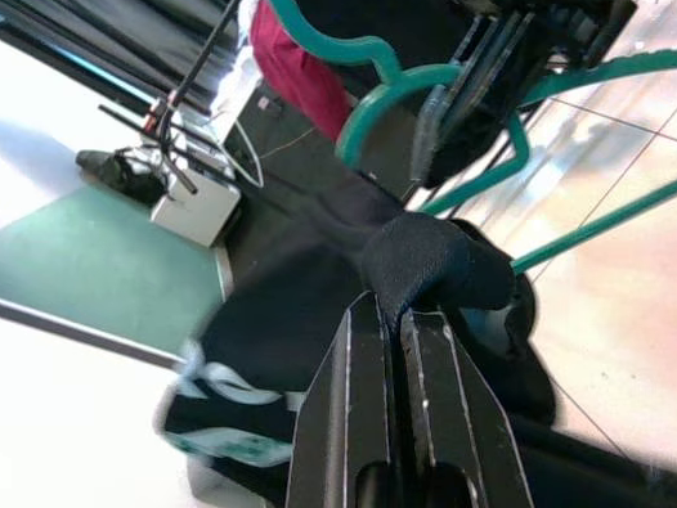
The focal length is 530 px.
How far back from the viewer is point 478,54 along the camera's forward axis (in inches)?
8.77

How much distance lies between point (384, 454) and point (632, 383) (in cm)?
103.9

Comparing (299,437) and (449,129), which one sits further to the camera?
(449,129)

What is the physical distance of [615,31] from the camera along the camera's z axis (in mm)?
214

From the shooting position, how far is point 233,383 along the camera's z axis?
7.98 inches

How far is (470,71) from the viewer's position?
0.225 metres

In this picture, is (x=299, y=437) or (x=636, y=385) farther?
(x=636, y=385)

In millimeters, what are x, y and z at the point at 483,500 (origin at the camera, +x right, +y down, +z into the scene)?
(18, 30, 63)

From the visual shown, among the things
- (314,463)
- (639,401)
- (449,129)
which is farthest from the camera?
(639,401)

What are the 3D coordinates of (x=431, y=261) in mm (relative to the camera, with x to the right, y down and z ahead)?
(18, 1, 100)

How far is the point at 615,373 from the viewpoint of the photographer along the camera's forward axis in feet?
3.170

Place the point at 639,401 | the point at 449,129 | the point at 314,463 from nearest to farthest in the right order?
the point at 314,463, the point at 449,129, the point at 639,401

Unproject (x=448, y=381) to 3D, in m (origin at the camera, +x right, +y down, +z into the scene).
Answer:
(0.016, 0.018, 0.076)

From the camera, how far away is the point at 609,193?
3.679 ft

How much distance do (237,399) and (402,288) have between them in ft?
0.439

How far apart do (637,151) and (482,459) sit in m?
1.245

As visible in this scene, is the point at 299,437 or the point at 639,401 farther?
the point at 639,401

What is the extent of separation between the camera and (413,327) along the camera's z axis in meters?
0.085

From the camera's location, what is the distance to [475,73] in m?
0.224

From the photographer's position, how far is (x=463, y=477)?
6.5cm

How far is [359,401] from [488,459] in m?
0.019

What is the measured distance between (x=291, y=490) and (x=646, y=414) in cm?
103.2
